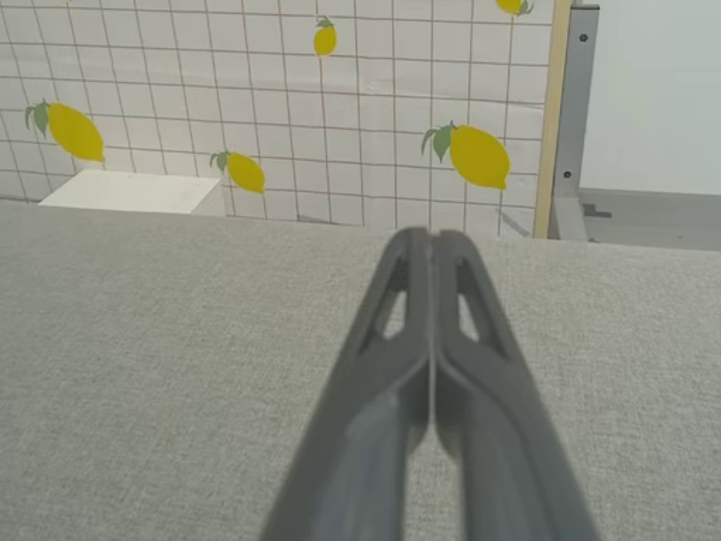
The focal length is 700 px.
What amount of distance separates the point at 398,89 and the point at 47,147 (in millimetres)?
542

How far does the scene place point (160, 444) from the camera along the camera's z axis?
0.971 ft

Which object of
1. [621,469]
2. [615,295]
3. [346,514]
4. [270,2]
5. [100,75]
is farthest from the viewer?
[100,75]

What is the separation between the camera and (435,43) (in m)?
0.838

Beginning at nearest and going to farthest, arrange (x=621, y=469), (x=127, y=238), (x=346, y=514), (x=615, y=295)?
(x=346, y=514), (x=621, y=469), (x=615, y=295), (x=127, y=238)

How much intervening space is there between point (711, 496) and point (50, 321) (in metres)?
0.312

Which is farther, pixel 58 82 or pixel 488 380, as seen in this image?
pixel 58 82

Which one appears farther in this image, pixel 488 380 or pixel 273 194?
pixel 273 194

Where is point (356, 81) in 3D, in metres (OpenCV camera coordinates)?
(-0.004, -0.244, 0.886)

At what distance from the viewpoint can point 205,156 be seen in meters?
0.997

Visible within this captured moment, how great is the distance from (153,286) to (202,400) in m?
0.105

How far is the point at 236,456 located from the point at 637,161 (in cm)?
90.9

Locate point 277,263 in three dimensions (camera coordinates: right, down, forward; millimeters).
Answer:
(-48, -5, 419)

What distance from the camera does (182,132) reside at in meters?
0.984

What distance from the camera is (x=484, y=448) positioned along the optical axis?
2.86 inches

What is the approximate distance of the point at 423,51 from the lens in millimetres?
846

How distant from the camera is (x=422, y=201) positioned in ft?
3.155

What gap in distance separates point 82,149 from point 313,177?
13.77 inches

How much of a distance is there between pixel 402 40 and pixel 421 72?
4.7 centimetres

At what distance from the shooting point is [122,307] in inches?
14.94

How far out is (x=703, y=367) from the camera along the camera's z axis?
1.058 ft

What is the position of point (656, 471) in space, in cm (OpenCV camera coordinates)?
(11.5, 7.7, 27.4)

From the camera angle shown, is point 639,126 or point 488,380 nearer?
point 488,380
